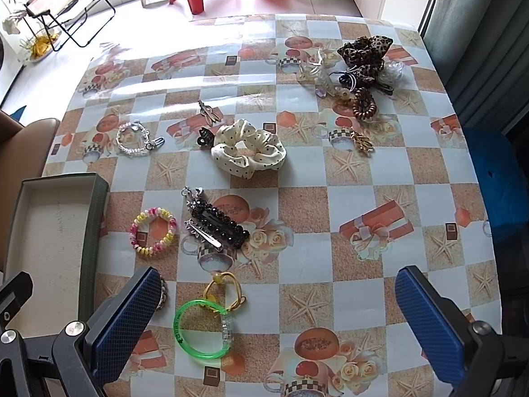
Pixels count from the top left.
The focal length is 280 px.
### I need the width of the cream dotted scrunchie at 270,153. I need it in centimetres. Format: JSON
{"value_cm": 9.5}

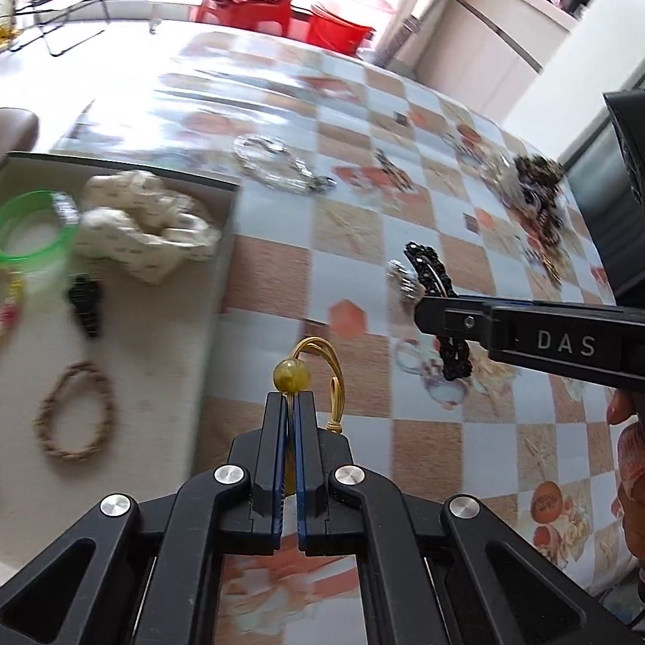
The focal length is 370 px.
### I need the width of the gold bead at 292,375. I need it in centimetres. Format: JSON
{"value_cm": 1.4}

